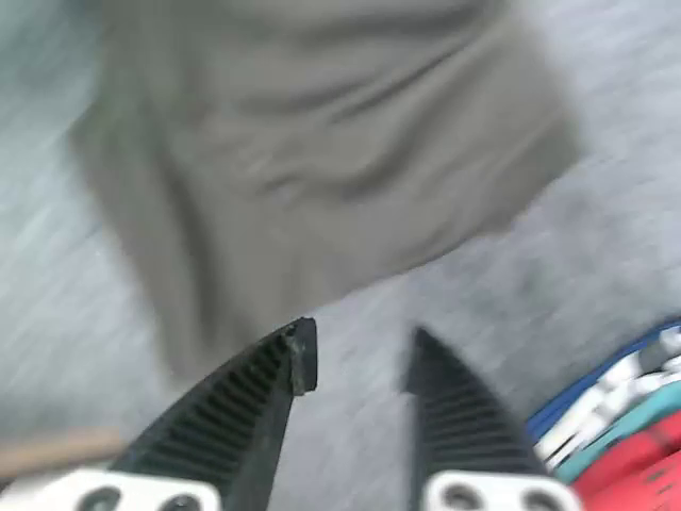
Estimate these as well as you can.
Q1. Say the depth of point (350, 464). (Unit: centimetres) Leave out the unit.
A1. 25.3

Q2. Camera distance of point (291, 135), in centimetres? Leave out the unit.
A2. 21.3

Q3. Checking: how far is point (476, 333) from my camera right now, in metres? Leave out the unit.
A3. 0.247

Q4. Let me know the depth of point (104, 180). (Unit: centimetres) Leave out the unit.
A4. 20.7

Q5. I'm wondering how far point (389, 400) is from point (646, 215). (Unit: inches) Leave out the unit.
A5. 6.3

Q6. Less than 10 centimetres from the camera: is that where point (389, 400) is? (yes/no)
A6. No.

